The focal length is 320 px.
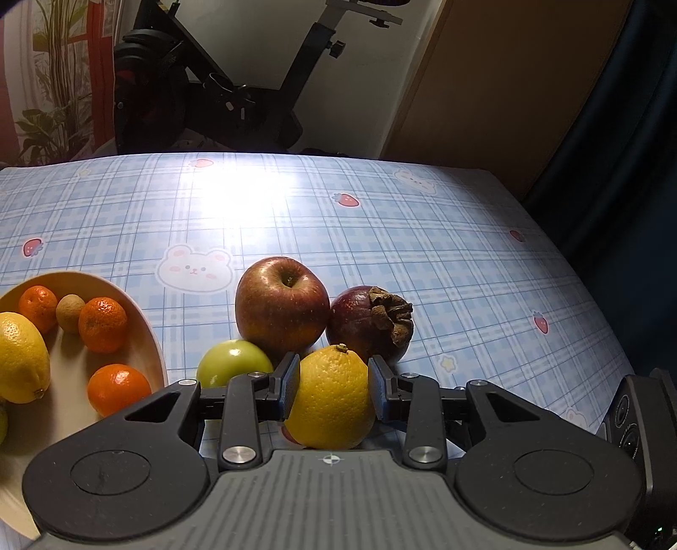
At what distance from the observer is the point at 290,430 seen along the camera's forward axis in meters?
0.150

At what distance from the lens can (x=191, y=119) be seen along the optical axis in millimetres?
870

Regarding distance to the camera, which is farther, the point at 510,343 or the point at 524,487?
the point at 510,343

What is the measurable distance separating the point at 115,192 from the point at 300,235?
21.3cm

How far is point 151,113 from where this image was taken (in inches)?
32.43

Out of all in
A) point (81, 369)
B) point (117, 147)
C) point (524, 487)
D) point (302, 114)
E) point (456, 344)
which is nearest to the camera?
point (524, 487)

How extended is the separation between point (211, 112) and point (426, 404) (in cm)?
105.0

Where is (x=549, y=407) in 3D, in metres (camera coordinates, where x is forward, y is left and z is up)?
(0.243, -0.214, -0.118)

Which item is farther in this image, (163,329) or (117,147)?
(117,147)

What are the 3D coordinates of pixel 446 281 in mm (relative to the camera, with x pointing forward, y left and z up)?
(309, -116, 6)

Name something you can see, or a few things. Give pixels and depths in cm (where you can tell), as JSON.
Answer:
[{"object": "green apple", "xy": [234, 368]}, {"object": "exercise bike", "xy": [220, 93], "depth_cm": 61.8}, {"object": "shallow cream bowl", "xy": [147, 338], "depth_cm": 17.4}, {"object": "small brown fruit", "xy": [69, 312], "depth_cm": 16.2}, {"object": "leafy plant", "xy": [55, 127]}, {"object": "red apple", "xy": [281, 309], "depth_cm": 18.0}]

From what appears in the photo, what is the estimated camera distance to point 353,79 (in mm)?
974

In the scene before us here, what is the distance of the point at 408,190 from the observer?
0.400 m

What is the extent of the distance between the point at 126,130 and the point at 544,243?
4.126 feet

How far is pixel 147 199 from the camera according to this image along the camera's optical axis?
27.7 centimetres

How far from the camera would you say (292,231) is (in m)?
0.298

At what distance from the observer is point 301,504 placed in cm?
4.8

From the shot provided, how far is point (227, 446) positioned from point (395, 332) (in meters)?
0.142
